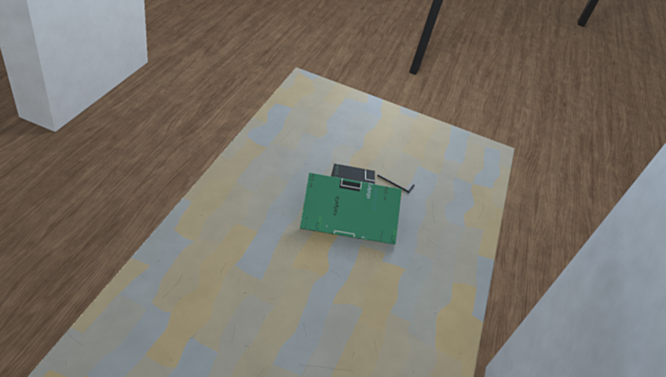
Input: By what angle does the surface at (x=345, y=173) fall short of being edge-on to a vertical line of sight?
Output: 90°
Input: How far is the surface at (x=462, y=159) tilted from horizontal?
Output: 0°
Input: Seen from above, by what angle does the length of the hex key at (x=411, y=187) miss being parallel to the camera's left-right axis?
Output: 31°
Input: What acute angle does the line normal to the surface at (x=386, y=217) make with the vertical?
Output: 31°
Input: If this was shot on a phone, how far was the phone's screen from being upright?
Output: 43°
